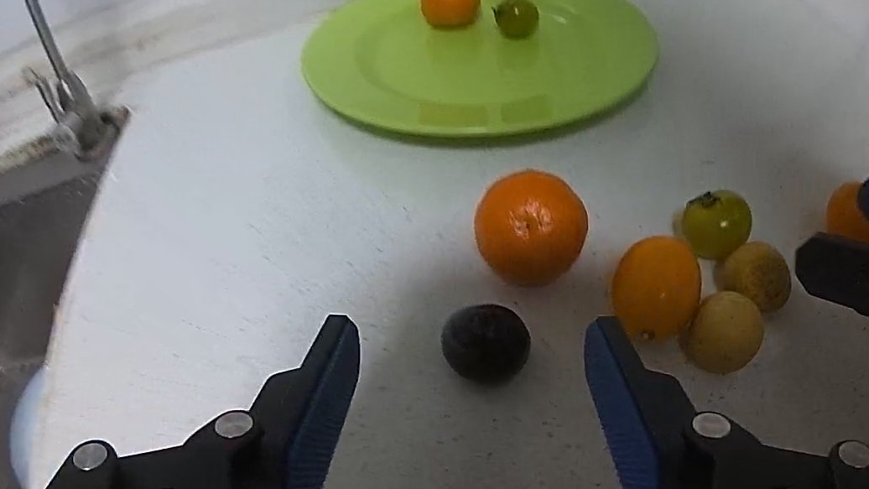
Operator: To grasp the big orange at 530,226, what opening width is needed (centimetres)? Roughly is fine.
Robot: roughly 4 cm
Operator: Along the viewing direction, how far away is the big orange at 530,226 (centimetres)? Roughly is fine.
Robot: roughly 17 cm
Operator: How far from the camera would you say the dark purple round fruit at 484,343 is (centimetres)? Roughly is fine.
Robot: roughly 15 cm
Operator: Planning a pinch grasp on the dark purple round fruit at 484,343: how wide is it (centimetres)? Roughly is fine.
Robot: roughly 3 cm
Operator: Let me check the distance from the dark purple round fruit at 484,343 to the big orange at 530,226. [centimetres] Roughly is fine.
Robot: roughly 4 cm
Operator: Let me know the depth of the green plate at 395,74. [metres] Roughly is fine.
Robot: roughly 0.30 m
